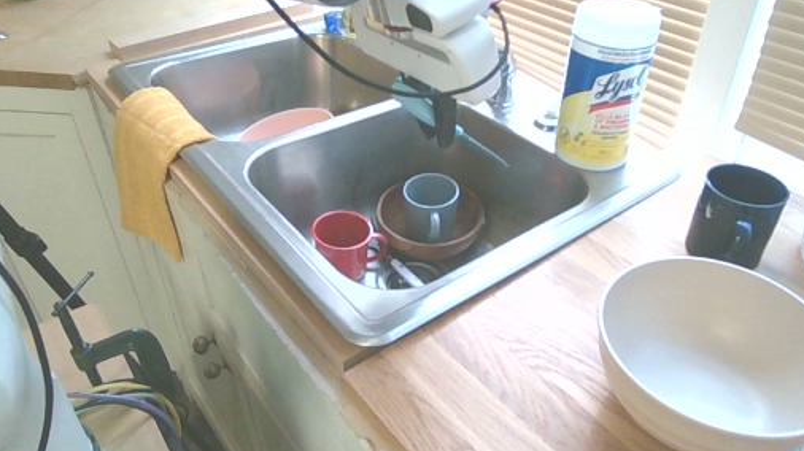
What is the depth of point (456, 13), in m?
0.54
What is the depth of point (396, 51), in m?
0.66
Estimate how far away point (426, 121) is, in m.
0.71
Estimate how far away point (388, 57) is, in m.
0.68
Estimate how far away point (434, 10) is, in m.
0.54
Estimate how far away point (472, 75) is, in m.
0.57
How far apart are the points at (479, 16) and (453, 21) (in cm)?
3.7
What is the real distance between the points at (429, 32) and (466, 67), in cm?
4.5
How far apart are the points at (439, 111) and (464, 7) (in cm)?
14.9
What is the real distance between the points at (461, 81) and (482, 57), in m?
0.03
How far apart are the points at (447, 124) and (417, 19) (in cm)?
15.7
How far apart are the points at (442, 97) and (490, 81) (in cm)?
8.3
